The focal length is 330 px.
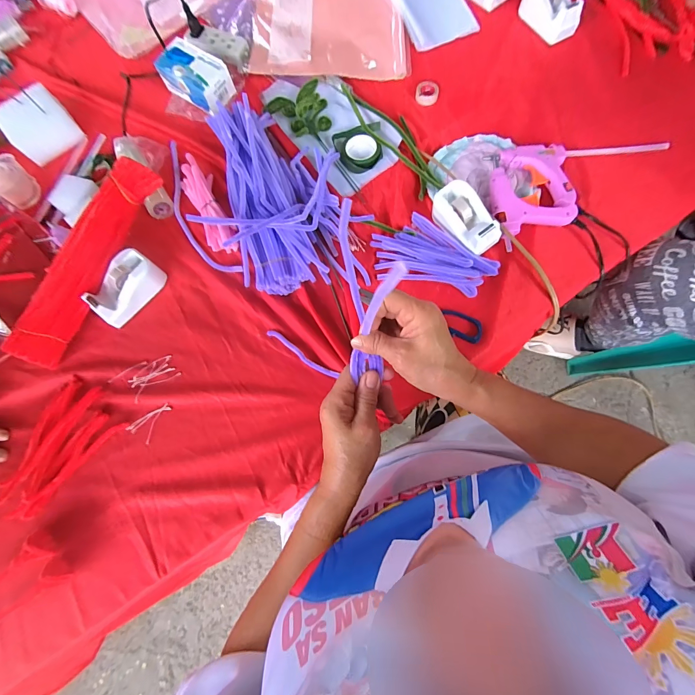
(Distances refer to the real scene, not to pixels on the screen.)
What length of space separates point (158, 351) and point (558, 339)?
0.97m

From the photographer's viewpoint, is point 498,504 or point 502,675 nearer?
point 502,675

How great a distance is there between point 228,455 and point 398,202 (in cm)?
44.0

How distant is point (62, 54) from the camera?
618 mm

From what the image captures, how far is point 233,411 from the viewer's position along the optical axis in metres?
0.45

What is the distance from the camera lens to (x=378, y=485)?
1.178ft

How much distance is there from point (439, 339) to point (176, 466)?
14.68 inches

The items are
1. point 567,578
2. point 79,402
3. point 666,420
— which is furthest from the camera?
point 666,420

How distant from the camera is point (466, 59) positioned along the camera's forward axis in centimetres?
57.4

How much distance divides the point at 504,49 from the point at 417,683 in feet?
2.74

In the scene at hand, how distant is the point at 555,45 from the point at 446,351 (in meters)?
0.68

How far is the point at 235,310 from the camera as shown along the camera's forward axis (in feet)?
1.56

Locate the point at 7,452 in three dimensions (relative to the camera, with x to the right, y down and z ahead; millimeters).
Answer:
(-462, 142, 447)

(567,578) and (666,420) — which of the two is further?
(666,420)

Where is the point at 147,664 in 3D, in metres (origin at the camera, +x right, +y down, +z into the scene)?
(-0.539, 0.854, 0.890)

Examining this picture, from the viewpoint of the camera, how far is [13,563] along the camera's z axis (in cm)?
40.4

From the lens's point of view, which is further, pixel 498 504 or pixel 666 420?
pixel 666 420

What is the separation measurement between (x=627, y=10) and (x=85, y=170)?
3.150 ft

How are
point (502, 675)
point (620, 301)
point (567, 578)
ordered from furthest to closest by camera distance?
1. point (620, 301)
2. point (567, 578)
3. point (502, 675)

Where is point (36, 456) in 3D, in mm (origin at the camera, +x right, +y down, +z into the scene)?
(-412, 145, 437)

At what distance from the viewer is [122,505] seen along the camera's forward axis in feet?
1.39

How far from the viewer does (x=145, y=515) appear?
0.42 meters

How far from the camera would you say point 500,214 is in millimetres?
481
